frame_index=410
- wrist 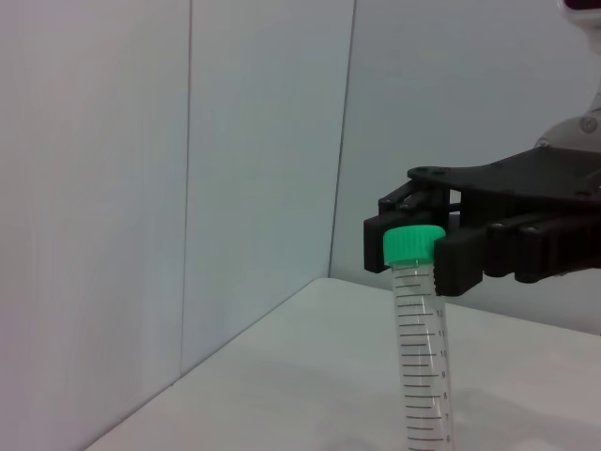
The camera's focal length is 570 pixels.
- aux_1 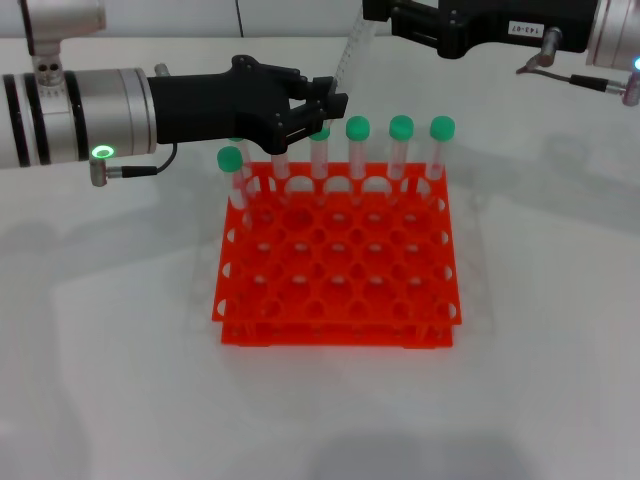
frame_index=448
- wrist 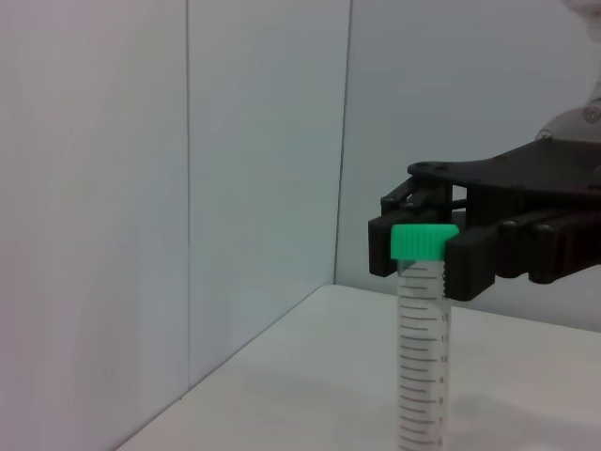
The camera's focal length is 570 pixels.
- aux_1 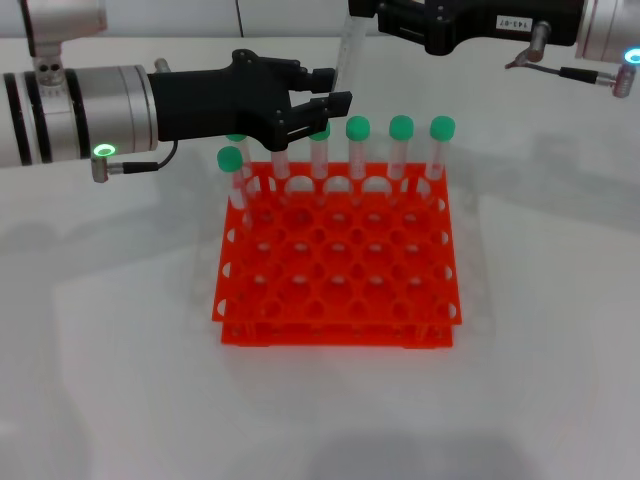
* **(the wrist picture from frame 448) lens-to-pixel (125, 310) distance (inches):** 17.5
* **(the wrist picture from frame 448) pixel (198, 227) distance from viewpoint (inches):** 20.4
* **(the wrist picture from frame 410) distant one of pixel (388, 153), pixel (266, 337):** pixel (388, 153)
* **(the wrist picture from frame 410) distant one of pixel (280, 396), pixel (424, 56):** pixel (424, 56)
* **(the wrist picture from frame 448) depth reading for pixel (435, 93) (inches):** 30.1
